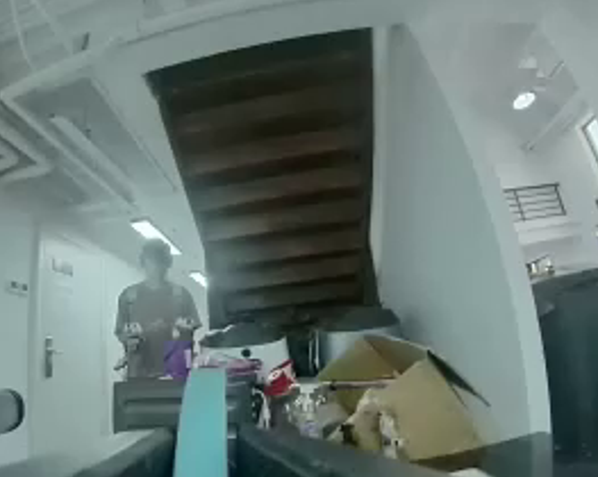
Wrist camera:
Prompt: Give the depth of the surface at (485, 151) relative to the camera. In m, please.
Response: Approx. 1.412 metres

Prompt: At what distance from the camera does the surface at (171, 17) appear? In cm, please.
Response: Approx. 131.9 centimetres

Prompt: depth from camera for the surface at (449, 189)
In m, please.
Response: Approx. 1.620 metres

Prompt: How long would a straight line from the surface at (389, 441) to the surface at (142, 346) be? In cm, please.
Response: Approx. 121.9 centimetres

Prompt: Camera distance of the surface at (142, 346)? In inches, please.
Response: Approx. 59.1 inches

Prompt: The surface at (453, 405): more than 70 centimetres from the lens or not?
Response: Yes

